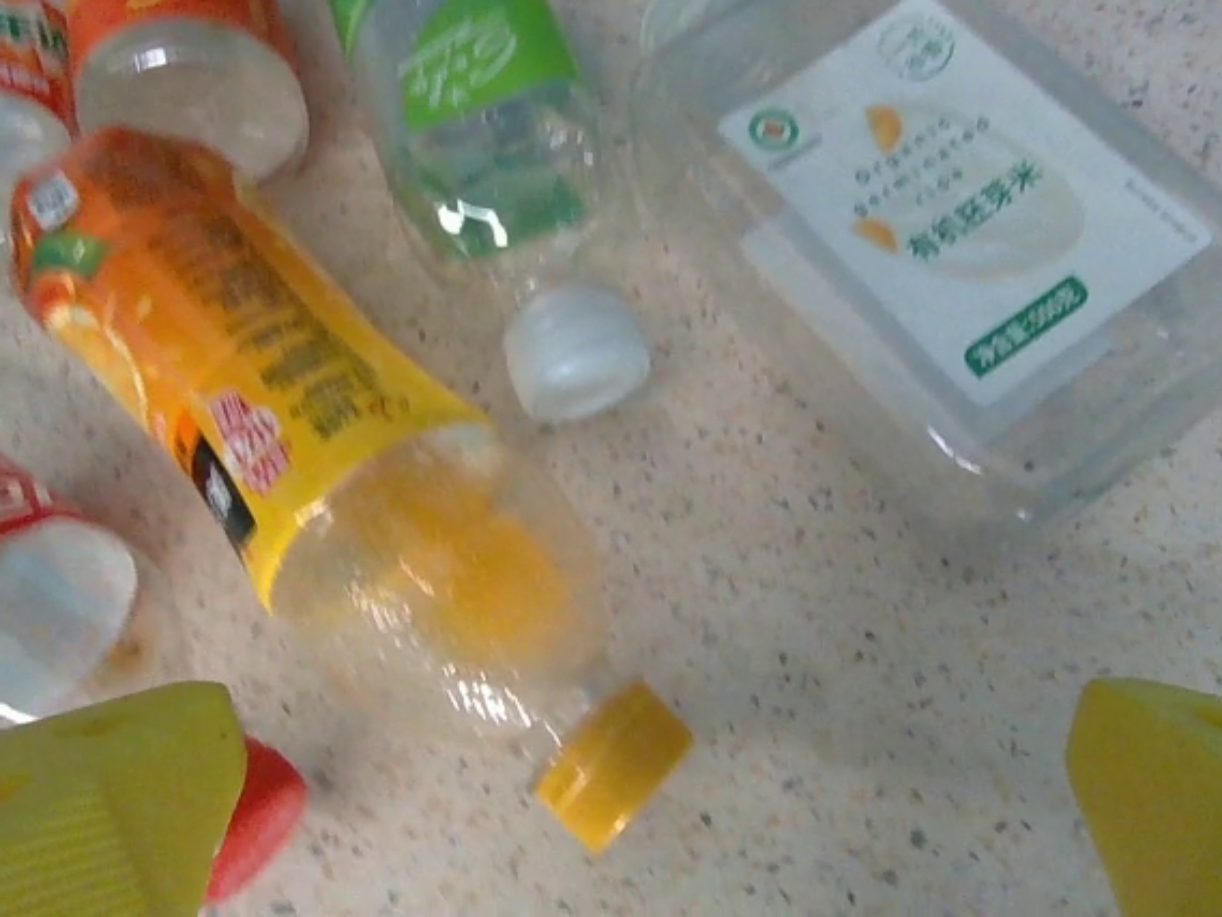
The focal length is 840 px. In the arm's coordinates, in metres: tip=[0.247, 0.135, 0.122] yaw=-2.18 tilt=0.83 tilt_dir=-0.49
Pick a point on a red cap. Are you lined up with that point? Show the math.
Red cap: pixel (260, 821)
Going straight down, the gripper lands at: (713, 728)
Error right in the picture ≈ -0.091 m
Error up in the picture ≈ -0.017 m
Picture right, in the arm's axes = (cos(yaw), sin(yaw)) = (cos(-2.18), sin(-2.18)) = (-0.572, -0.820)
Picture up, in the arm's axes = (-sin(yaw), cos(yaw)) = (0.820, -0.572)
Move = error right × picture right + error up × picture up = -0.091 × (-0.572, -0.820) + (-0.017) × (0.820, -0.572) = (0.038, 0.084) m
New position = tip + move = (0.247, 0.135) + (0.038, 0.084) = (0.285, 0.219) m
Distance to move = √(0.038² + 0.084²) = 0.092 m
Lined up (within 0.02 m)? 0.092 ≥ 0.02, so no
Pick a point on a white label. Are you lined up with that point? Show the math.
White label: pixel (958, 230)
Going straight down, the gripper lands at: (713, 728)
Error right in the picture ≈ 0.057 m
Error up in the picture ≈ 0.096 m
Picture right, in the arm's axes = (cos(yaw), sin(yaw)) = (cos(-2.18), sin(-2.18)) = (-0.572, -0.820)
Picture up, in the arm's axes = (-sin(yaw), cos(yaw)) = (0.820, -0.572)
Move = error right × picture right + error up × picture up = 0.057 × (-0.572, -0.820) + 0.096 × (0.820, -0.572) = (0.046, -0.102) m
New position = tip + move = (0.247, 0.135) + (0.046, -0.102) = (0.293, 0.033) m
Distance to move = √(0.046² + (-0.102)²) = 0.112 m
Lined up (within 0.02 m)? 0.112 ≥ 0.02, so no
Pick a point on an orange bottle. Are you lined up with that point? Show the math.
Orange bottle: pixel (336, 445)
Going straight down, the gripper lands at: (713, 728)
Error right in the picture ≈ -0.070 m
Error up in the picture ≈ 0.053 m
Picture right, in the arm's axes = (cos(yaw), sin(yaw)) = (cos(-2.18), sin(-2.18)) = (-0.572, -0.820)
Picture up, in the arm's axes = (-sin(yaw), cos(yaw)) = (0.820, -0.572)
Move = error right × picture right + error up × picture up = -0.070 × (-0.572, -0.820) + 0.053 × (0.820, -0.572) = (0.083, 0.027) m
New position = tip + move = (0.247, 0.135) + (0.083, 0.027) = (0.330, 0.162) m
Distance to move = √(0.083² + 0.027²) = 0.087 m
Lined up (within 0.02 m)? 0.087 ≥ 0.02, so no
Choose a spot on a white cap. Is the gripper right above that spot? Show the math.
White cap: pixel (578, 348)
Going straight down, the gripper lands at: (713, 728)
Error right in the picture ≈ -0.025 m
Error up in the picture ≈ 0.079 m
Picture right, in the arm's axes = (cos(yaw), sin(yaw)) = (cos(-2.18), sin(-2.18)) = (-0.572, -0.820)
Picture up, in the arm's axes = (-sin(yaw), cos(yaw)) = (0.820, -0.572)
Move = error right × picture right + error up × picture up = -0.025 × (-0.572, -0.820) + 0.079 × (0.820, -0.572) = (0.079, -0.025) m
New position = tip + move = (0.247, 0.135) + (0.079, -0.025) = (0.326, 0.110) m
Distance to move = √(0.079² + (-0.025)²) = 0.083 m
Lined up (within 0.02 m)? 0.083 ≥ 0.02, so no
